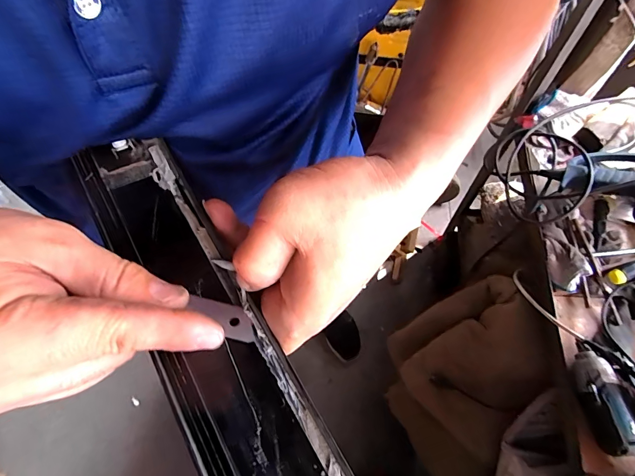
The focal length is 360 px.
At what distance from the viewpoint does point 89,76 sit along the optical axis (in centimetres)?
17.2

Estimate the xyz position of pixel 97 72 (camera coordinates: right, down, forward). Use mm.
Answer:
(-102, -77, 172)

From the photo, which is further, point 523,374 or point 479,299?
point 479,299

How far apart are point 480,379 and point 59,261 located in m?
0.75

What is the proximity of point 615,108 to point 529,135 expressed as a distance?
160 millimetres

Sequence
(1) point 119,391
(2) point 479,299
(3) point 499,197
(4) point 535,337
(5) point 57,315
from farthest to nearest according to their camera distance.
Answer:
1. (1) point 119,391
2. (3) point 499,197
3. (2) point 479,299
4. (4) point 535,337
5. (5) point 57,315

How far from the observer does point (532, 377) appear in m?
0.60

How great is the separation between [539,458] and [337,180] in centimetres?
73.9

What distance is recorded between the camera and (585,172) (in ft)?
2.03

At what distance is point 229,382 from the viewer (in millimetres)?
187

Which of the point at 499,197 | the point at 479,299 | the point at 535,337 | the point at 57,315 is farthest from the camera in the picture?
the point at 499,197

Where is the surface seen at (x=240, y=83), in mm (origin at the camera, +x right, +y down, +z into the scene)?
(-41, -82, 193)

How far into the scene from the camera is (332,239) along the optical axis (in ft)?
0.56

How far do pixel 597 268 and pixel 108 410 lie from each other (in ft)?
4.36

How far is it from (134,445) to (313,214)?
1272mm

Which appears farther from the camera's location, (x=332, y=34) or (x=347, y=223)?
(x=332, y=34)

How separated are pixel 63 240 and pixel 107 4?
0.10 m

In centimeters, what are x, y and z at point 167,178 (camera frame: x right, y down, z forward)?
(-9.3, -3.7, 22.8)

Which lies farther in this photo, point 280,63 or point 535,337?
point 535,337

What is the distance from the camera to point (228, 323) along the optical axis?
0.646ft

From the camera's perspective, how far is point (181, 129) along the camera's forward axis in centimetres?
22.4

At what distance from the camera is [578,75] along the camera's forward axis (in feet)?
2.29

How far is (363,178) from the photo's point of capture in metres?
0.18
